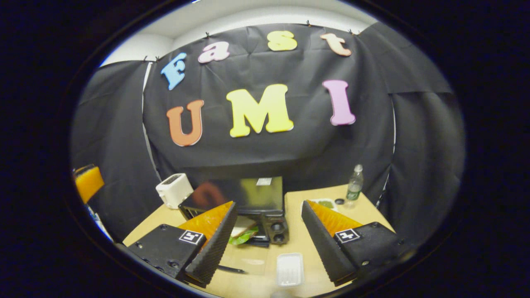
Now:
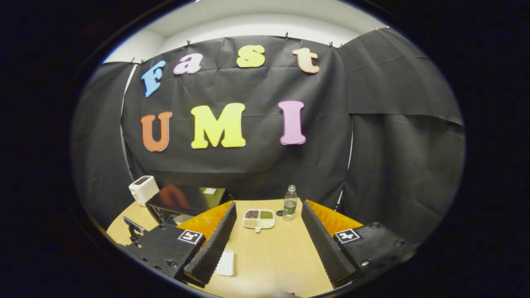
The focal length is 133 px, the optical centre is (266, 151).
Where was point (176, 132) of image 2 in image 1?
[211, 121]
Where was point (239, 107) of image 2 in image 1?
[281, 88]
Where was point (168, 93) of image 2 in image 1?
[196, 82]
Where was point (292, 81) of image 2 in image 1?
[329, 62]
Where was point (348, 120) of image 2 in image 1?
[388, 100]
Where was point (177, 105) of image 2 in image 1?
[208, 93]
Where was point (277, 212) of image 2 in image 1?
[336, 201]
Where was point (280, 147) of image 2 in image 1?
[330, 128]
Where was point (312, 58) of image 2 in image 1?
[341, 43]
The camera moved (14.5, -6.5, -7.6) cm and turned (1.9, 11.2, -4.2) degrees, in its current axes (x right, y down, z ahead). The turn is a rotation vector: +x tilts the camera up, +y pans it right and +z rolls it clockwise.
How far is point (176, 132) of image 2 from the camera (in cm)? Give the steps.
In image 1: (211, 121)
Lens distortion: too large to triangulate
Depth ≈ 69.3 cm
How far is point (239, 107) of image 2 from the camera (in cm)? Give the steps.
In image 1: (281, 88)
Lens distortion: too large to triangulate
Depth ≈ 73.4 cm
